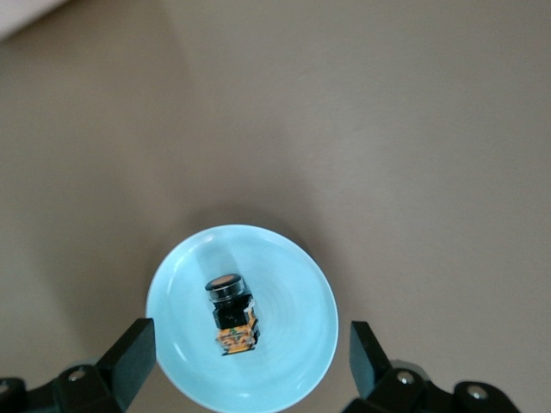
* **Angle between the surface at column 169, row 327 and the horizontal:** 26°
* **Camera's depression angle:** 82°
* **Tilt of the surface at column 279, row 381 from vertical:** 66°
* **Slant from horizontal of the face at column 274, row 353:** 3°
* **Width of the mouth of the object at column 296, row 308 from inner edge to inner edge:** 17 centimeters
